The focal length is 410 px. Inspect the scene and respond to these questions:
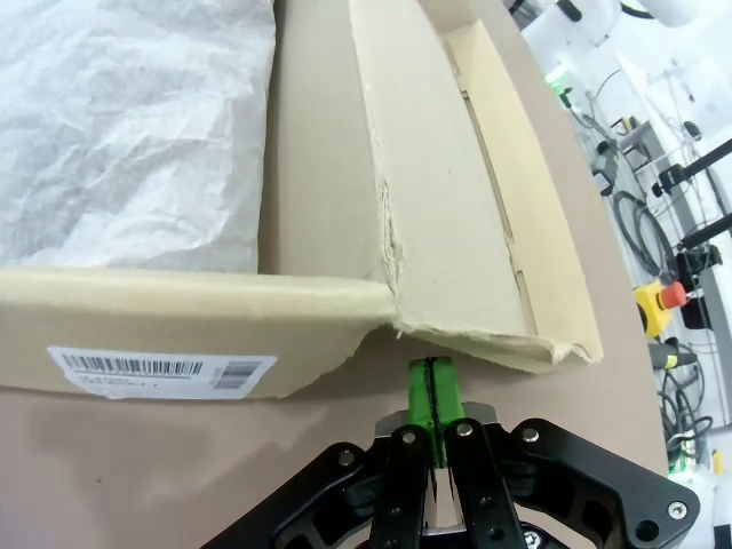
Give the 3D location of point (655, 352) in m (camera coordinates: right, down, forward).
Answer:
(0.440, 0.109, 0.521)

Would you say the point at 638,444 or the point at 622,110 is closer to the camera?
the point at 638,444

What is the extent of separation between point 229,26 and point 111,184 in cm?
10.0

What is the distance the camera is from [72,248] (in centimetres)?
9.6

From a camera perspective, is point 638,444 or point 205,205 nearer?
point 205,205

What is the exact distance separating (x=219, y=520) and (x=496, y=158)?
295 millimetres

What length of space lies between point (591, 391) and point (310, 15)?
0.30m

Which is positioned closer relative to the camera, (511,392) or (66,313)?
(66,313)

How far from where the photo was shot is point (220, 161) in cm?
12.7

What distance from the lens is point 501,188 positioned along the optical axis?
0.29 meters

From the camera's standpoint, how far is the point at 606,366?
0.964 feet

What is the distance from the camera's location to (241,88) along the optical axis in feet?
0.48

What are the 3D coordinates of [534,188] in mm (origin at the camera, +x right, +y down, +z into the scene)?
(121, -68, 280)

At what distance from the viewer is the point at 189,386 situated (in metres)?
0.10

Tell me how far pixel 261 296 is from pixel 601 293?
345 millimetres

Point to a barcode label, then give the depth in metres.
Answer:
(161, 368), 0.079 metres

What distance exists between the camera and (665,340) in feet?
2.06

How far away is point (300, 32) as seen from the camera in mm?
155
